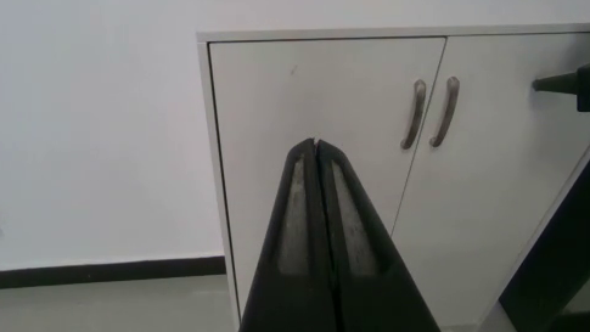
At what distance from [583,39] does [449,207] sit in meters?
0.278

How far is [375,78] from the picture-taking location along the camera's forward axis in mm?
463

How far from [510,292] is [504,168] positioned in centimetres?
60.2

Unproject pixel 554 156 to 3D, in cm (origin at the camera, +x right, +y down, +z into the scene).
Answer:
(37.4, -1.4, 58.8)

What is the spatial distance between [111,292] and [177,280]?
173 millimetres

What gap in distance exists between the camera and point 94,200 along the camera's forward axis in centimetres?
89.7

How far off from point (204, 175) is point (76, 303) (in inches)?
20.53

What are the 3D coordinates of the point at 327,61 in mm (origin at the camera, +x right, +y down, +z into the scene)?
(35, -114, 439)

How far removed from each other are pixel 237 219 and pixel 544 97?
434 millimetres

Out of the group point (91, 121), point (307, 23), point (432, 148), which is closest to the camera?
point (307, 23)

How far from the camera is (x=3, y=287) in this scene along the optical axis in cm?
102.8

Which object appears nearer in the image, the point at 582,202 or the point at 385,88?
the point at 385,88

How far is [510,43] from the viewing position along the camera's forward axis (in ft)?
1.518

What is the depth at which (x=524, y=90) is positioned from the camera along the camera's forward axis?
50.8 centimetres

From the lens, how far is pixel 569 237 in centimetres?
83.0

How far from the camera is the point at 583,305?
0.953 meters

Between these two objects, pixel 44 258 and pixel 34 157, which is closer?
pixel 34 157

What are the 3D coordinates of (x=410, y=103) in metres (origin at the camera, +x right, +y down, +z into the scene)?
(0.140, -0.076, 0.494)

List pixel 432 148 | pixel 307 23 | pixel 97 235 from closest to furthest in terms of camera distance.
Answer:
pixel 307 23 → pixel 432 148 → pixel 97 235

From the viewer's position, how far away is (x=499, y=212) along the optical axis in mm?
654

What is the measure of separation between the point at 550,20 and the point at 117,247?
0.986 m

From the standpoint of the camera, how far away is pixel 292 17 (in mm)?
437

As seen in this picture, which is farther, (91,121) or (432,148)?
(91,121)
